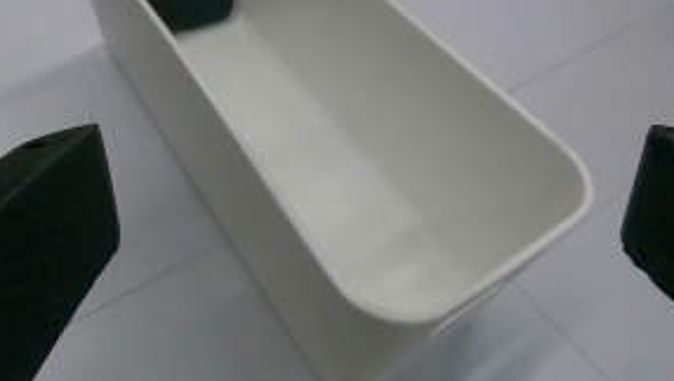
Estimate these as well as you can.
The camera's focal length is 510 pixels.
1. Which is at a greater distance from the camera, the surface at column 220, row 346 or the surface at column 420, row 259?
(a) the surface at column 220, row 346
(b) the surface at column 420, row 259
b
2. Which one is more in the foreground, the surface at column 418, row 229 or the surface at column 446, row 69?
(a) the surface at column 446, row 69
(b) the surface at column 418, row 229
a
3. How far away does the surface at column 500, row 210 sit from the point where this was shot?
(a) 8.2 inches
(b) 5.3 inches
a
